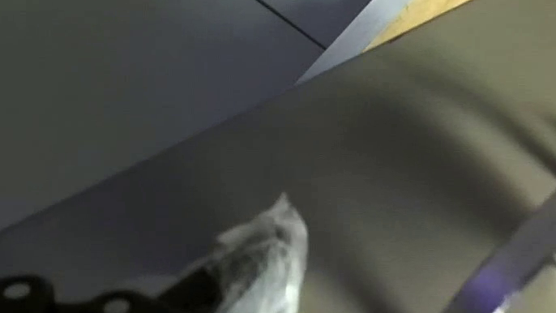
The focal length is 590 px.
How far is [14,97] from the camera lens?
0.59 m

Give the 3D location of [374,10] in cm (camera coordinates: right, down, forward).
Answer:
(8.1, -12.2, 49.7)

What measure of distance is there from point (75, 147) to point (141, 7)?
0.504 ft

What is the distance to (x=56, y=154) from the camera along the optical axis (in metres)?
0.55

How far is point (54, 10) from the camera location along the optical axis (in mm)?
626

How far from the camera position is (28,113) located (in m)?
0.58

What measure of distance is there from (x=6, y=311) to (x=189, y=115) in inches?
17.06

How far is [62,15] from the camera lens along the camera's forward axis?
62.0 cm

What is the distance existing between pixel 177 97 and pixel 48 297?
44.4cm

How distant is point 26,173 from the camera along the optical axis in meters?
0.55

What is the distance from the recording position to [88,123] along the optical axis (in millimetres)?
557

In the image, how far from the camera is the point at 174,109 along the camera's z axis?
0.54 metres

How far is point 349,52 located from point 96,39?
26.1 centimetres

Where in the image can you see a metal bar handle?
[545, 237]

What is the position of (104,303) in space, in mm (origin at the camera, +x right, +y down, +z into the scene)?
(-30, 25, 102)
